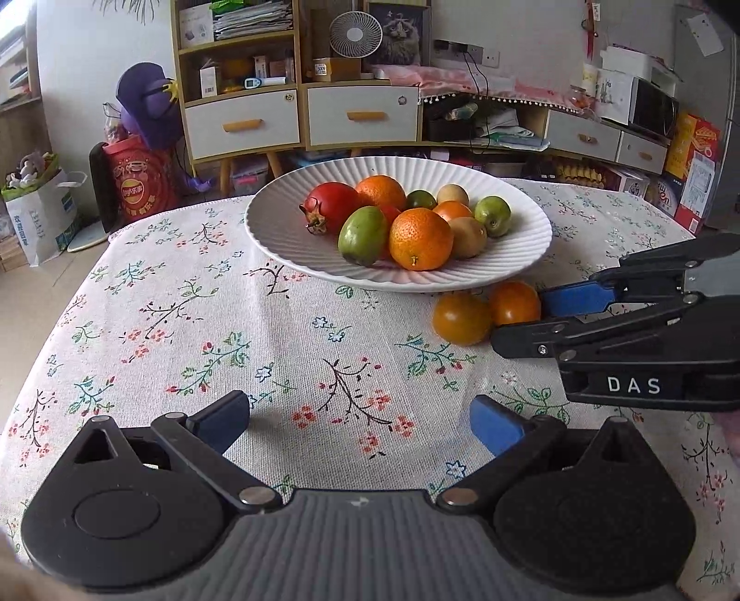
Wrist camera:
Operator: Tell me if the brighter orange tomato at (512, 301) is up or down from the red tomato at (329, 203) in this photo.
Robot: Down
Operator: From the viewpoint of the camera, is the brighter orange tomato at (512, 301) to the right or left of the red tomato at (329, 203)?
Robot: Right
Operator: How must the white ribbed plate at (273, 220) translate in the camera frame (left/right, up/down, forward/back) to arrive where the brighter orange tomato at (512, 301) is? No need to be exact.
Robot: Right 0.13 metres, then down 0.05 metres, then back 0.05 metres
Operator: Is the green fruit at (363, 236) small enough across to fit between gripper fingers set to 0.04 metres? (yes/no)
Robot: Yes
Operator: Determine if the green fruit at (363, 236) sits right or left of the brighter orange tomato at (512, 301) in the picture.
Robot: Left
